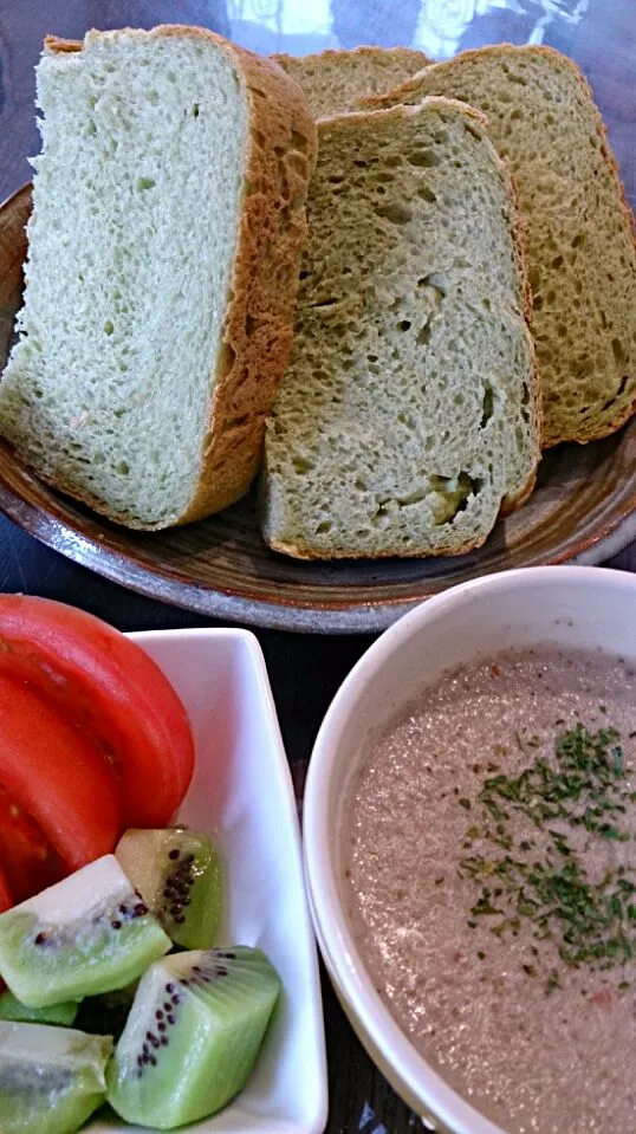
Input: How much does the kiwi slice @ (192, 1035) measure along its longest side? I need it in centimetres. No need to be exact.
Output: around 4cm
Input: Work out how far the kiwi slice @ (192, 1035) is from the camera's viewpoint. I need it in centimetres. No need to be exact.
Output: around 26cm
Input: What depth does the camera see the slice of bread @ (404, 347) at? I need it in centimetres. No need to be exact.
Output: around 38cm
